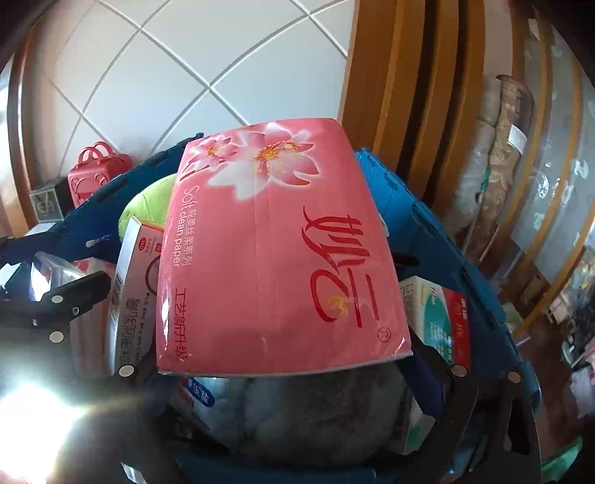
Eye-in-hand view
Q1. For this image, determine the depth of the point at (205, 107).
A1. 616 mm

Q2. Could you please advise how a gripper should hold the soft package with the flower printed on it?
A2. Gently, by its sides, without crushing it.

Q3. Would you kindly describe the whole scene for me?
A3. A pink soft pack with a flower design sits on top of a blue basket filled with boxes, wrapped items and a fuzzy lime-green object. Black gripper parts reach in from the lower edges, with a bright light at the lower left. Behind the basket are a white tiled surface, a small red case and brown vertical slats.

Q4. What is the distance between the camera and the point at (462, 289)?
A4. 148 mm

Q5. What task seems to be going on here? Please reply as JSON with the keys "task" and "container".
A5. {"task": "picking up or placing an item", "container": "blue basket"}

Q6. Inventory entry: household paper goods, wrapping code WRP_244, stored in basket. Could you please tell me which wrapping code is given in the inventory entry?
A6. The wrapping code is WRP_244.

Q7. Give me the range from the camera to the point at (348, 260).
A7. 73 mm

Q8. Is the tissue pack at (275, 253) or the crate at (439, 231) the nearer one?
A8. the tissue pack

